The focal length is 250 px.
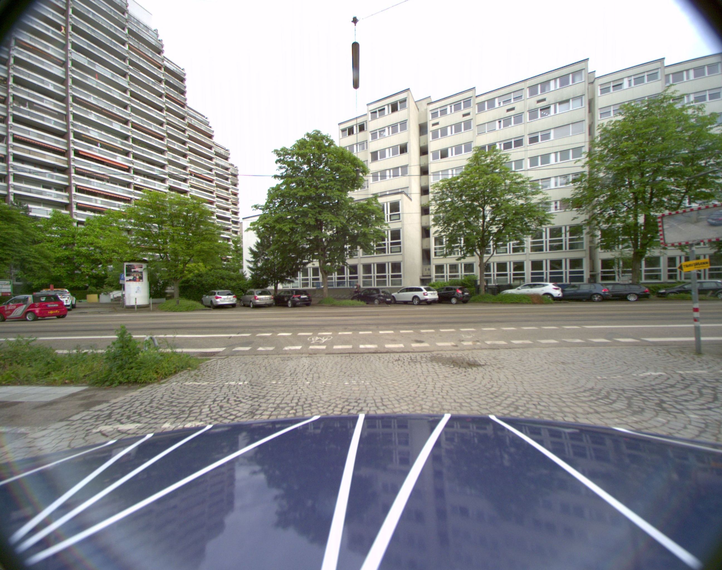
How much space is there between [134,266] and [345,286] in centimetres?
2023

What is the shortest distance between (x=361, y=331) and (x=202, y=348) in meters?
5.13

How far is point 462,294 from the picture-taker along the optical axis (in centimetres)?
1974

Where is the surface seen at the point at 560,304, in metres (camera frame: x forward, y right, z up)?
(18.63, 14.59, -1.22)

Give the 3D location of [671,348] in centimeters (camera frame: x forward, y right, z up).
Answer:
(658, 803, -158)

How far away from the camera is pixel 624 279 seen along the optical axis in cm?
2659

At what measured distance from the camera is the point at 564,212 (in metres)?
28.6

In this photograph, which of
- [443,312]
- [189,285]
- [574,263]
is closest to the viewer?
[443,312]

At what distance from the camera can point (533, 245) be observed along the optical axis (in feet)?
99.3

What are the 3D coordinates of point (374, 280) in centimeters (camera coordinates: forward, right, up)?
(3009, 143, 88)

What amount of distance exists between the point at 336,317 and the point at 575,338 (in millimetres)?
9825

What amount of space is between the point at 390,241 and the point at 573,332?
28.6 m

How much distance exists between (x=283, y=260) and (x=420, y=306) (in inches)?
479

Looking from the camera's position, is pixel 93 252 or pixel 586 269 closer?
pixel 586 269

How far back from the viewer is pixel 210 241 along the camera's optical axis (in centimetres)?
2214

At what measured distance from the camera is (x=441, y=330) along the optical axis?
9.41 metres

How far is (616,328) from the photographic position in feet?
29.3

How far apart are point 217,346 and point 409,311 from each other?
438 inches

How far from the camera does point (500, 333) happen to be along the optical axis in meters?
8.76

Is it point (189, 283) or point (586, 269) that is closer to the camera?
point (189, 283)

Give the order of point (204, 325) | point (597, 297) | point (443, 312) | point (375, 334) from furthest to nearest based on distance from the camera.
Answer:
1. point (597, 297)
2. point (443, 312)
3. point (204, 325)
4. point (375, 334)

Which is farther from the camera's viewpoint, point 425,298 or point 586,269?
point 586,269

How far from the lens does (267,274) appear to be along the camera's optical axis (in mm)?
27204
